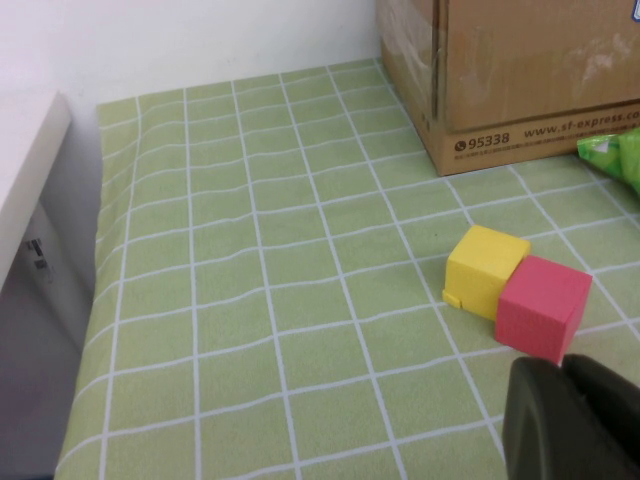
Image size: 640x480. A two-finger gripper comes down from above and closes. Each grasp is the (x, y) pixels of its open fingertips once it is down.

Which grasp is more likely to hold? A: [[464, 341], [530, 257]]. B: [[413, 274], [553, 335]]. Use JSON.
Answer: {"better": "A", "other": "finger_hits_object"}

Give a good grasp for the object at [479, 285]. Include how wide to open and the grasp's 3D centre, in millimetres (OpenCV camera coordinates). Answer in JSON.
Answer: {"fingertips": [[433, 287], [581, 353]], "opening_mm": 90, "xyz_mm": [106, 39, 348]}

